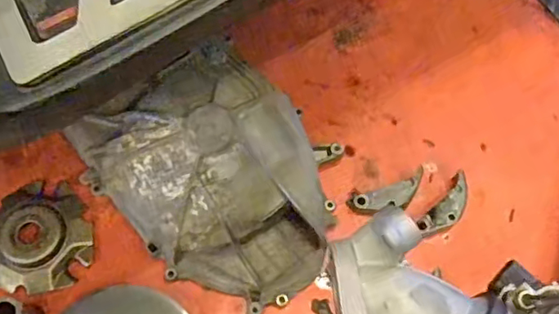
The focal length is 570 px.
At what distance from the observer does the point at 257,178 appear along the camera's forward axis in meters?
0.56

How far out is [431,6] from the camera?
2.438ft

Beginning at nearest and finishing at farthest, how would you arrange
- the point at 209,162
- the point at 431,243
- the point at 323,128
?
the point at 209,162
the point at 431,243
the point at 323,128

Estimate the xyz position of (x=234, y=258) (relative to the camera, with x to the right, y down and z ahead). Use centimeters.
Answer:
(-4.5, 10.3, 58.1)

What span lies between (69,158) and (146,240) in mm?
131

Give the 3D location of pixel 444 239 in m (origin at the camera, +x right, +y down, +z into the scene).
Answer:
(0.177, 0.089, 0.615)

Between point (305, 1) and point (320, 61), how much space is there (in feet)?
0.28

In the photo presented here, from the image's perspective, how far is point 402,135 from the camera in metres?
0.67

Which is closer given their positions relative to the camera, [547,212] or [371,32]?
[547,212]

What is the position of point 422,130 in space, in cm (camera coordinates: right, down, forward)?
(16.9, -3.1, 67.9)

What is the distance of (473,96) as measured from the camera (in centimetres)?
70.2

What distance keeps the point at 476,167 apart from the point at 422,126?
0.252 feet

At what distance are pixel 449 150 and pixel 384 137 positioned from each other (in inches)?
3.01

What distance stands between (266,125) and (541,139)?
13.27 inches

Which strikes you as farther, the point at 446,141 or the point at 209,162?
the point at 446,141

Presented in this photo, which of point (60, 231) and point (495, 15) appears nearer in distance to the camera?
point (60, 231)

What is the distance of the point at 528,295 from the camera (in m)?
0.24

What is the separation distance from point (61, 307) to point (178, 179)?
0.586 feet

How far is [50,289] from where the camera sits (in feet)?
1.90

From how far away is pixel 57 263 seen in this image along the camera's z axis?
1.929 ft

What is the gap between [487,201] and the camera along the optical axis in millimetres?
639

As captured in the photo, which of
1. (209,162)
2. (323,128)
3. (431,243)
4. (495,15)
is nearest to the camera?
(209,162)

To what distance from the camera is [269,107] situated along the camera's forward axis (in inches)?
22.83
